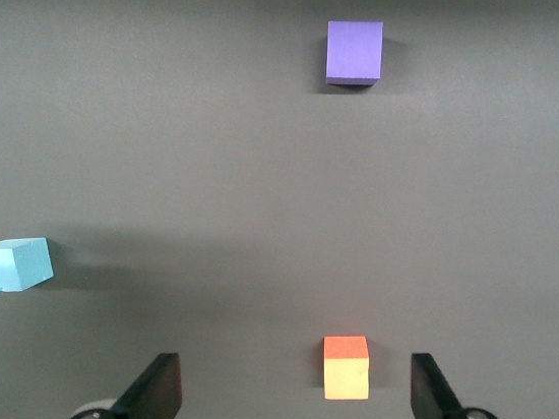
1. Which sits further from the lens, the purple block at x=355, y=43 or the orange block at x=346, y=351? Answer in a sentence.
Out of the orange block at x=346, y=351 and the purple block at x=355, y=43, the one further from the camera is the orange block.
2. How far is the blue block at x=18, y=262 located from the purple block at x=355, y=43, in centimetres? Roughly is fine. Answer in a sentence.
The 3D distance between the blue block at x=18, y=262 and the purple block at x=355, y=43 comes to 51 cm.
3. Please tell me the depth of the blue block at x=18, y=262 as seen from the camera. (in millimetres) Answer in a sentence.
The distance from the camera to the blue block at x=18, y=262 is 518 mm.
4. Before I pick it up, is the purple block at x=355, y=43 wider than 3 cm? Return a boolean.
true
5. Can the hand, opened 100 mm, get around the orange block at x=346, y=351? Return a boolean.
true
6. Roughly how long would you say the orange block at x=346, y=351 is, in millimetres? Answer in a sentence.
The estimated length of the orange block at x=346, y=351 is 86 mm.
